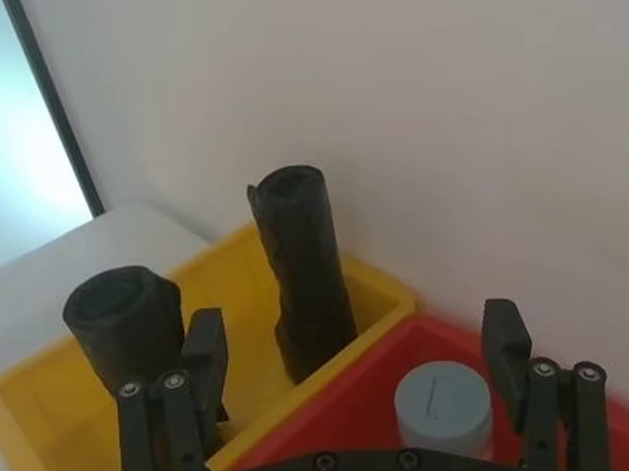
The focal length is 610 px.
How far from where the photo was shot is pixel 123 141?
70.5 cm

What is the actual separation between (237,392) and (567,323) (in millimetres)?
242

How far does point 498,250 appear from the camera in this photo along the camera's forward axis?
341 mm

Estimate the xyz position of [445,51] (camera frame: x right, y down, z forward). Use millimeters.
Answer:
(66, -92, 300)

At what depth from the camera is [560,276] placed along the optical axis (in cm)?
31.5

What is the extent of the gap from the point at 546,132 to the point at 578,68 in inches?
1.42

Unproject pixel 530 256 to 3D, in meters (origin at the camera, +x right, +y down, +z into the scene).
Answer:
(0.116, 0.011, 0.324)

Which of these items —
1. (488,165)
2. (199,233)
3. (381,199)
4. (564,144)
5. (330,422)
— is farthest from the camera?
(199,233)

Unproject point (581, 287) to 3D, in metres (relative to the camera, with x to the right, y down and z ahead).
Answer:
(0.136, 0.026, 0.307)

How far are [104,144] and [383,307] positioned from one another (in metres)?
0.489

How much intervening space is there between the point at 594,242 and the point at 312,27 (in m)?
0.204

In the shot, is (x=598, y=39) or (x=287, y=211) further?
(x=287, y=211)

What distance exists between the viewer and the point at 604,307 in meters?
0.302

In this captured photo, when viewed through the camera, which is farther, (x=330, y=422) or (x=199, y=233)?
(x=199, y=233)

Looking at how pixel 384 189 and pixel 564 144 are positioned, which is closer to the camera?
pixel 564 144

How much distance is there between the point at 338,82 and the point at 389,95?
43 mm

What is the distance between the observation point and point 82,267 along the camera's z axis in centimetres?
62.9

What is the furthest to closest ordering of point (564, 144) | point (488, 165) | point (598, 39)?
point (488, 165), point (564, 144), point (598, 39)

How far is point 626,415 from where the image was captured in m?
0.305

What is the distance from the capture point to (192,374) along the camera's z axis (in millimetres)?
154

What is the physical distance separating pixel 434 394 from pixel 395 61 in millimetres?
179

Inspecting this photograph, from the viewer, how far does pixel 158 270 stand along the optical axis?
0.601 metres

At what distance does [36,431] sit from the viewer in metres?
0.440
